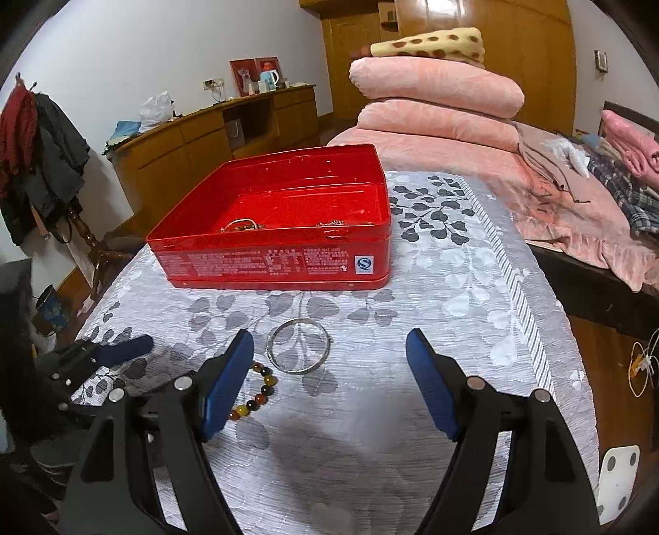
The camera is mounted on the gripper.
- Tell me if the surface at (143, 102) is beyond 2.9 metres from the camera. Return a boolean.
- false
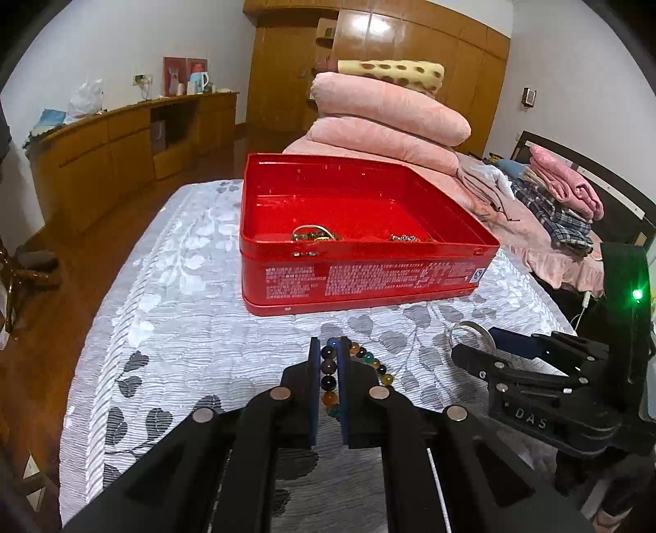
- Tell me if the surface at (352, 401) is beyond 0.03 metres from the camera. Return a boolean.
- true
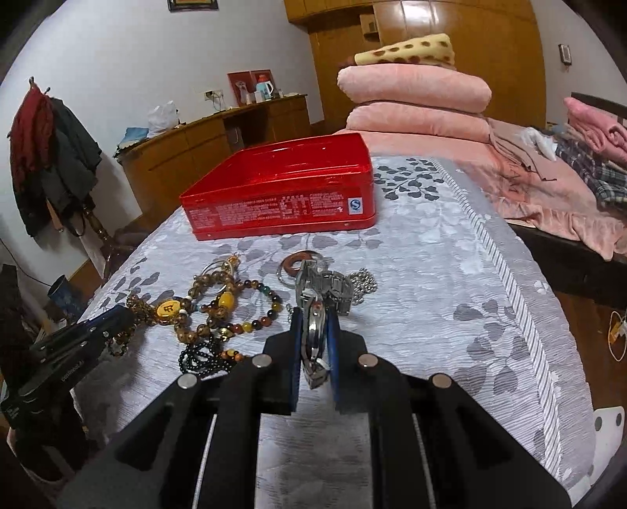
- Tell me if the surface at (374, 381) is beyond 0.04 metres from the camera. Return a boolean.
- true
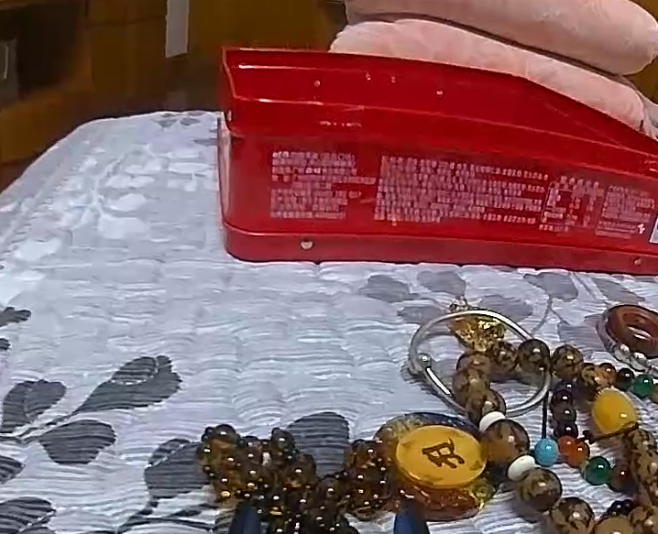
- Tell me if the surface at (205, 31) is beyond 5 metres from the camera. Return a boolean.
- false
